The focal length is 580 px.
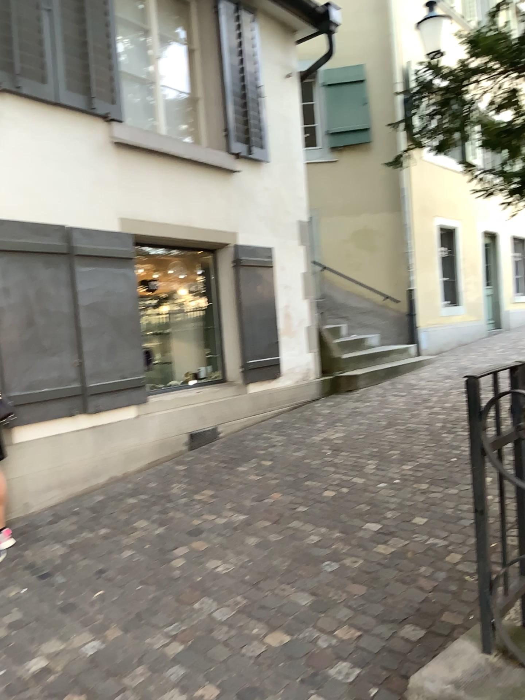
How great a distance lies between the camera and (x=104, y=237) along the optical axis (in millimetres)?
4684

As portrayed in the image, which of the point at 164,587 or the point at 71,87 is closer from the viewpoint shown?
the point at 164,587

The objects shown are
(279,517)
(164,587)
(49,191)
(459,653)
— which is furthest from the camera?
(49,191)

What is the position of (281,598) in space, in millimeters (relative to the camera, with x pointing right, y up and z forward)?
(85, -1175, 2729)

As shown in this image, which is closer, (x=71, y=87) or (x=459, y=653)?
(x=459, y=653)

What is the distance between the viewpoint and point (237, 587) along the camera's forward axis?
286cm

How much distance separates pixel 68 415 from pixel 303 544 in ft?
6.99

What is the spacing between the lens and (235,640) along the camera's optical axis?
2.44 metres

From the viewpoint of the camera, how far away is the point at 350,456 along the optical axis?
468 cm

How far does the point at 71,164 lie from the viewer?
178 inches

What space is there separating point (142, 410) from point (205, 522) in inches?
61.1

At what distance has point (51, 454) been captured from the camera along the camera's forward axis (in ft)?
14.0

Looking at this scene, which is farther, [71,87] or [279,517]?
[71,87]

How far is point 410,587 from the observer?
2.70m

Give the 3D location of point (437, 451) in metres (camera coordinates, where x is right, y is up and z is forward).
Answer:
(1.37, -0.81, 4.59)

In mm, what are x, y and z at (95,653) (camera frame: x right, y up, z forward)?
(-699, -1273, 2428)

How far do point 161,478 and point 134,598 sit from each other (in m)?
1.78

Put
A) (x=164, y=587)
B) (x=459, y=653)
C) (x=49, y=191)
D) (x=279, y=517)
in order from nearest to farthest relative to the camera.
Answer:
(x=459, y=653)
(x=164, y=587)
(x=279, y=517)
(x=49, y=191)

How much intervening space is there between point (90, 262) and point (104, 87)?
1.45 meters

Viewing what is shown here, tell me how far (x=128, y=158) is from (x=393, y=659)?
166 inches

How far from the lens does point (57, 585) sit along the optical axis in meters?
3.05

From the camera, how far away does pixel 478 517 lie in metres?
1.64

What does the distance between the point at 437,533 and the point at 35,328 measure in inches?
119
